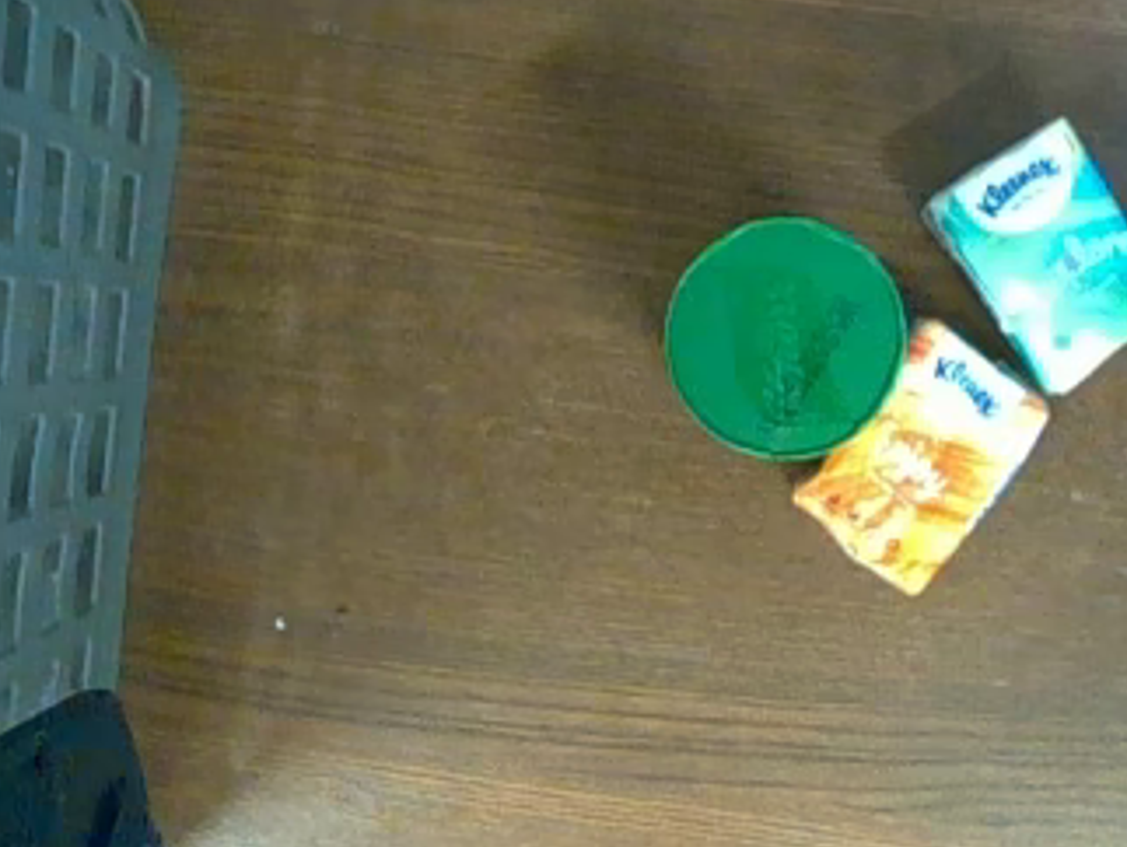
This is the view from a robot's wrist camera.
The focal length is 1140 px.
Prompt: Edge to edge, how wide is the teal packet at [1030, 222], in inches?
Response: About 2.0 inches

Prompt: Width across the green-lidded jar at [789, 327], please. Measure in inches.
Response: About 2.5 inches

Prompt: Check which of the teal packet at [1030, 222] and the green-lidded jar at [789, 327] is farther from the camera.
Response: The teal packet

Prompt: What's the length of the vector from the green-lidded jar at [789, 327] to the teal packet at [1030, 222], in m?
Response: About 0.101 meters

